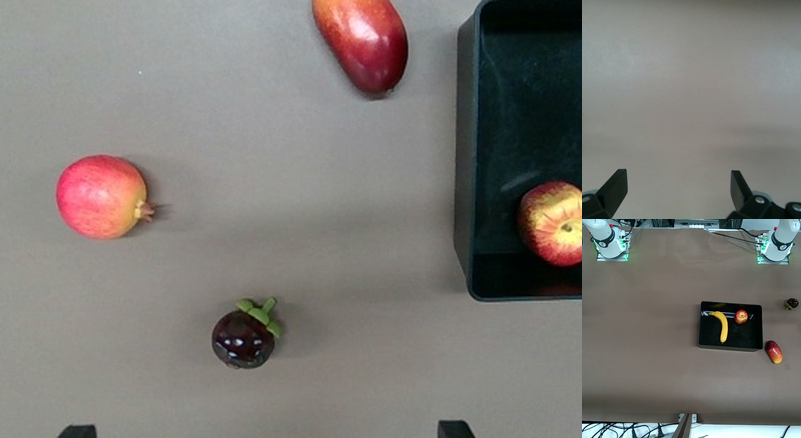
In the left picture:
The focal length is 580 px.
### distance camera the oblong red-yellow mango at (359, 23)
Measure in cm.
47.1 centimeters

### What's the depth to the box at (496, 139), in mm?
546 millimeters

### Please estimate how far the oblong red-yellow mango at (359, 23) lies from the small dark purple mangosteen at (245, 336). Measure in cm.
29.5 centimeters

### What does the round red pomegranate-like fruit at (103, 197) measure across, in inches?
3.1 inches

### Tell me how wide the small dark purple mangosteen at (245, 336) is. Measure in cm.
6.4 centimeters

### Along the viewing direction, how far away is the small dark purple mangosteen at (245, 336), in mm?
537 millimeters

